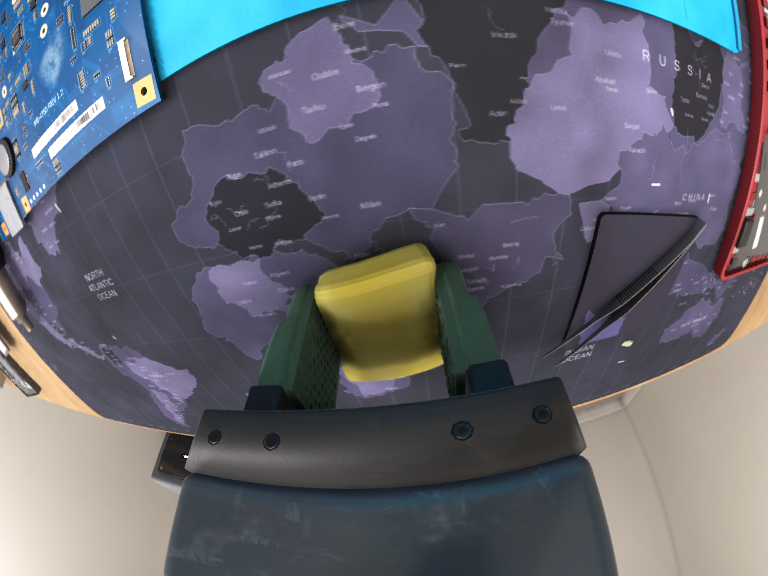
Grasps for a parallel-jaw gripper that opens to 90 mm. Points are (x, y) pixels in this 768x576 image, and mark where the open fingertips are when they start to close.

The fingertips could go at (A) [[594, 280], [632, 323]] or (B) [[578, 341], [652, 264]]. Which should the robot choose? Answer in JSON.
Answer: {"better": "A", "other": "slips"}

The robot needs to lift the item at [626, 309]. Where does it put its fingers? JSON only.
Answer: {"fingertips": [[623, 276], [637, 307]]}

